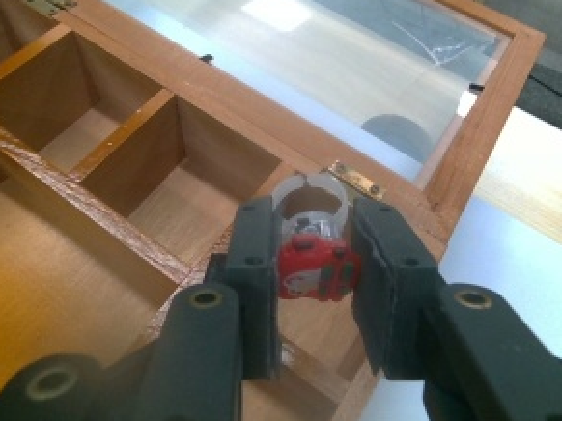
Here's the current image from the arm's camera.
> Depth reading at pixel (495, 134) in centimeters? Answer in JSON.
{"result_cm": 20.2}
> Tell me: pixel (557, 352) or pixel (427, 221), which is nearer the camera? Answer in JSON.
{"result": "pixel (427, 221)"}
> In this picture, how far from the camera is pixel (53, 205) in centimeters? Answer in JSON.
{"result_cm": 17.5}
